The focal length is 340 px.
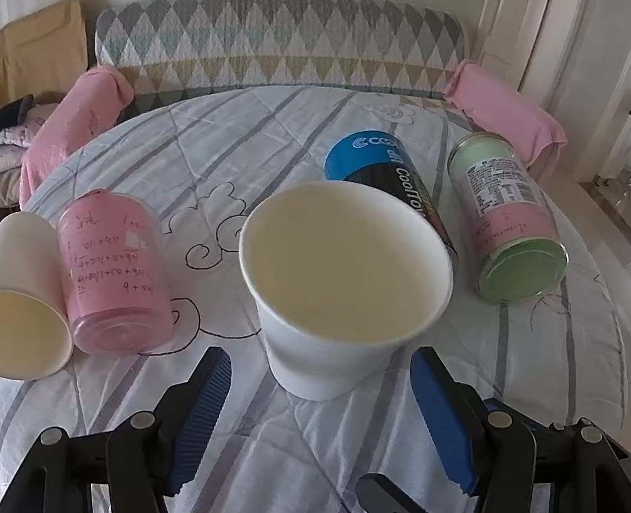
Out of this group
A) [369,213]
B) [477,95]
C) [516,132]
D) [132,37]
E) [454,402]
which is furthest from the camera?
[477,95]

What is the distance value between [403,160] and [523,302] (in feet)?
0.431

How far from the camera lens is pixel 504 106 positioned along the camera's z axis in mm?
1083

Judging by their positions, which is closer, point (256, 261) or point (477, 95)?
point (256, 261)

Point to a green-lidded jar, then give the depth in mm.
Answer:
[509, 216], 179 mm

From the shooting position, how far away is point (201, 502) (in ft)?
0.370

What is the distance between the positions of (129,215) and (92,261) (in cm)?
3.1

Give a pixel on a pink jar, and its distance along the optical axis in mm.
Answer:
[114,271], 131 mm

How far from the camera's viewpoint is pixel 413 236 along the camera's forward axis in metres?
0.118

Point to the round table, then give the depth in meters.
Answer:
(270, 452), 0.135 meters

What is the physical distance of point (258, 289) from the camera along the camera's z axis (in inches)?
3.77

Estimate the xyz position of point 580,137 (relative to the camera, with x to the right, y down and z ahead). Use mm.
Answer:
(1865, -852, 1732)

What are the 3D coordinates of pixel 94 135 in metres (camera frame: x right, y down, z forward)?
(-0.603, -0.334, 0.734)

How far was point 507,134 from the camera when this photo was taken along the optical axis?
3.584ft

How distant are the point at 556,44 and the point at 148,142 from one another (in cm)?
260.6

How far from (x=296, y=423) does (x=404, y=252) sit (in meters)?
0.095

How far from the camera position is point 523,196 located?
185 millimetres

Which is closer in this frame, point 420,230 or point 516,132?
point 420,230

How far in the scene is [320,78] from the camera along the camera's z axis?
3.840 ft

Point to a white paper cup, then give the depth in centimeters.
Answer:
[345, 281], 11.0 centimeters

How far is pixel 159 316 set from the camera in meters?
0.142
